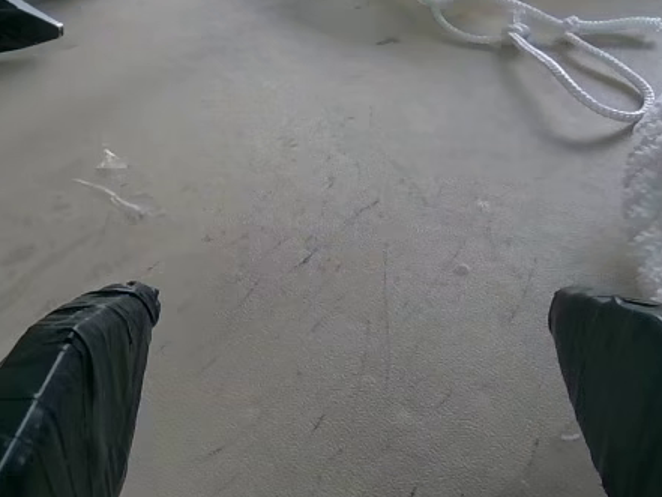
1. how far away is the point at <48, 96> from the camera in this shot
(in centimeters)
Approximately 22.1 cm.
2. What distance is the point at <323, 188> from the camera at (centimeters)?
Approximately 17.5 cm.
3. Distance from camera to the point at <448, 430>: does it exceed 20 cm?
No.
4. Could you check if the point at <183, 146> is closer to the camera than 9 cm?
No.
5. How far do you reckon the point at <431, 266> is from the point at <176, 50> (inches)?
Approximately 5.9 in.
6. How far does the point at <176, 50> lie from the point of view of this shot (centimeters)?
Approximately 23.6 cm.
